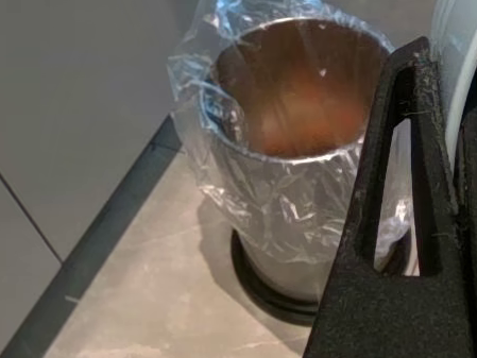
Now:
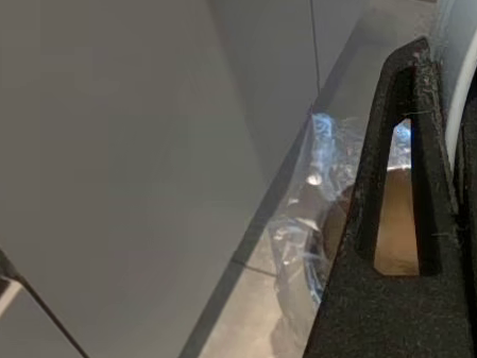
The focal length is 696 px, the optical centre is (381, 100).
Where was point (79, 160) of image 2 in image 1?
out of view
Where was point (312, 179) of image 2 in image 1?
[210, 21]
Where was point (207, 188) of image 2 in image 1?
[124, 47]
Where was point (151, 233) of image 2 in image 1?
[61, 69]
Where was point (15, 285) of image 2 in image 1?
out of view
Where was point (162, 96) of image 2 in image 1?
out of view
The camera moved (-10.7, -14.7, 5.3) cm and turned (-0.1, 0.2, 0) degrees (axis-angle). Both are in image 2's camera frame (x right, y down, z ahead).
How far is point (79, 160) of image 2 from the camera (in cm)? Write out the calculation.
Match in image 1: out of view, so can't triangulate
Depth: about 48.2 cm
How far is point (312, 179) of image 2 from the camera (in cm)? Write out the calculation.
Match in image 1: (210, 21)
Lens distortion: small
With the camera's turn undone = (210, 21) rotated by (0.1, -0.2, 0) degrees = (207, 20)
Disparity in y = 20 - 179 = -159 px
Pixels from centre = 20 - 100 = -80 px
Depth = (focal length * move down - pixels from centre * move ahead) / disparity = (696 * (-14.7) - (-80) * 5.3) / (-159) = (-10231.2 - (-424)) / (-159) = -9807.2 / (-159) = 61.7 cm
